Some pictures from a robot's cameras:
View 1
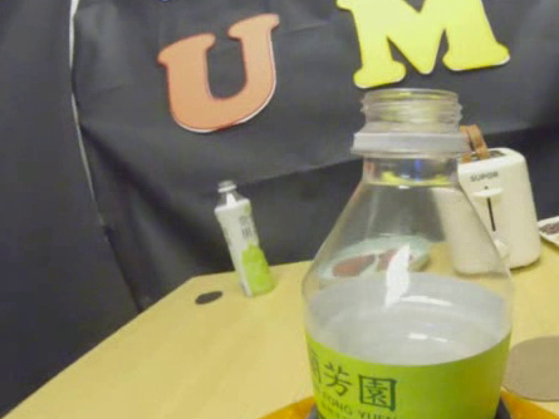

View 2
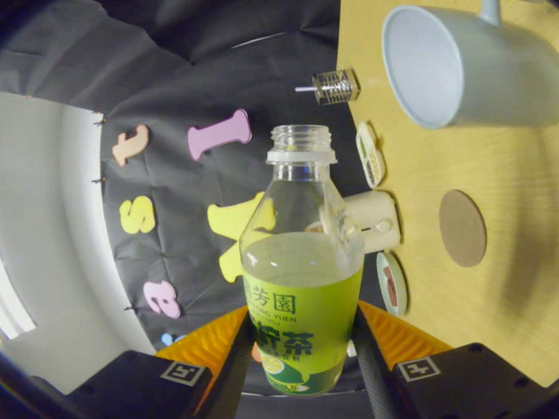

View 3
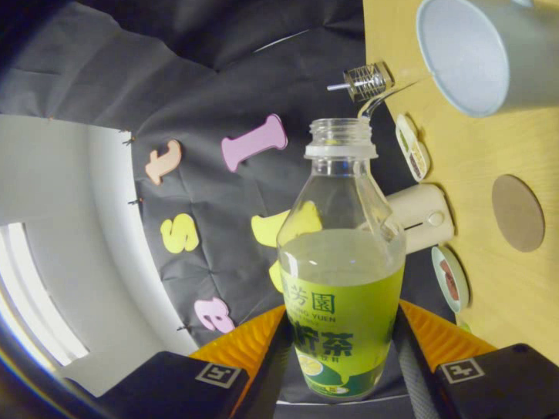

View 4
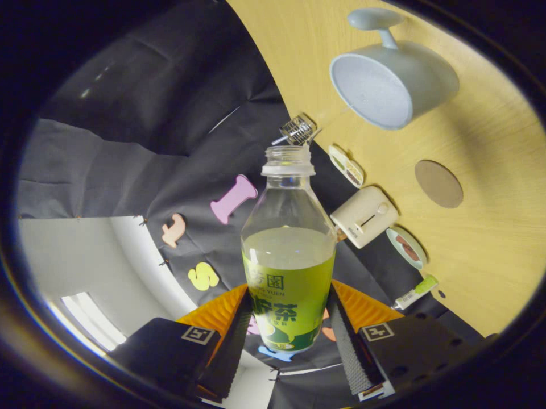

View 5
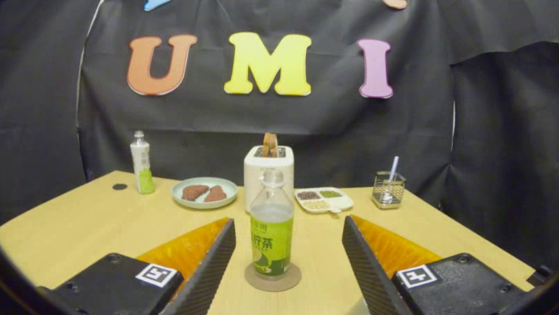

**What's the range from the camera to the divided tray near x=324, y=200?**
61.7 cm.

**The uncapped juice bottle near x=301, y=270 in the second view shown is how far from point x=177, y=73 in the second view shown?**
121.3 cm.

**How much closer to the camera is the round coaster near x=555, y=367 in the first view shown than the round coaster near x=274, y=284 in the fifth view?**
5.9 cm.

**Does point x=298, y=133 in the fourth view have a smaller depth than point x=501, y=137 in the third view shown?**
No.

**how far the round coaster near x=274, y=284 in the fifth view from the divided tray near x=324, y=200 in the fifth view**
36.1 cm.

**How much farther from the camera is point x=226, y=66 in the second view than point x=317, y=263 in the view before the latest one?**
73.9 cm.

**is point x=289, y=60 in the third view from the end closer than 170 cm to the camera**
Yes.

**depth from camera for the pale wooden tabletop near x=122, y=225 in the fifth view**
39.5 cm.

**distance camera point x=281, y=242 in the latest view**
28.8 cm.

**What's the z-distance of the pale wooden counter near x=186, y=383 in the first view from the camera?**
40.8 cm.

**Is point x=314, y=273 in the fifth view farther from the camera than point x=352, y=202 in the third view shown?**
Yes.

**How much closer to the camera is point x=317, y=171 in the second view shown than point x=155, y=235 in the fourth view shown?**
106.8 cm.

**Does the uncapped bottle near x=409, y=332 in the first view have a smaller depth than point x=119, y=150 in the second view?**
Yes.

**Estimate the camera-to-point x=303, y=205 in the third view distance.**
10.5 cm.

